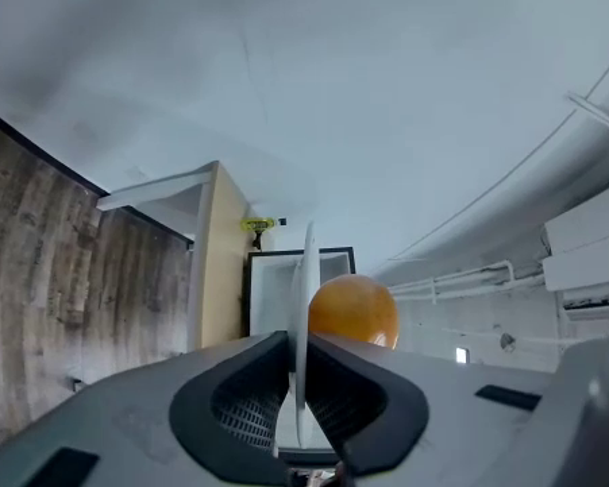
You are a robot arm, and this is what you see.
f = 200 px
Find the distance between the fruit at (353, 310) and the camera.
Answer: 0.118m
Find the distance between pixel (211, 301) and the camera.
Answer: 0.565m
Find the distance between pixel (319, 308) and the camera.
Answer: 0.120m
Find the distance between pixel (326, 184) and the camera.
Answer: 0.876m
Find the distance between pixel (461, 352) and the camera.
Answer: 1.962m
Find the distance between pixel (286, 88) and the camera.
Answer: 0.425m
